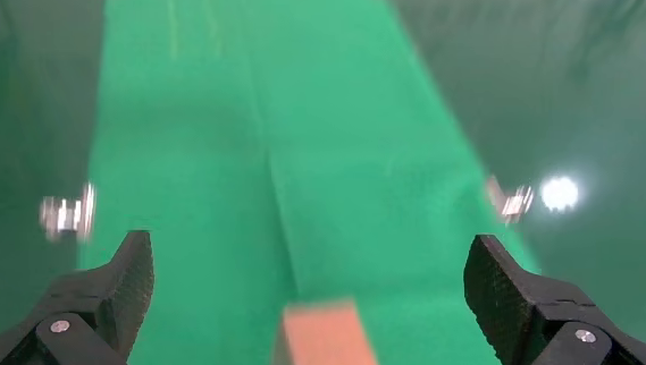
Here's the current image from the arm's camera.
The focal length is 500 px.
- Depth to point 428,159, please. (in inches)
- approx. 30.5 in
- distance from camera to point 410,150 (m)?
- approx. 0.784 m
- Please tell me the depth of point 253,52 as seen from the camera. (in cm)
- approx. 92.5 cm
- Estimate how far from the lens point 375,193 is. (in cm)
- approx. 72.5 cm
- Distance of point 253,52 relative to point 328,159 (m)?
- approx. 0.295 m
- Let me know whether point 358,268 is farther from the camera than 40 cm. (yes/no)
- yes
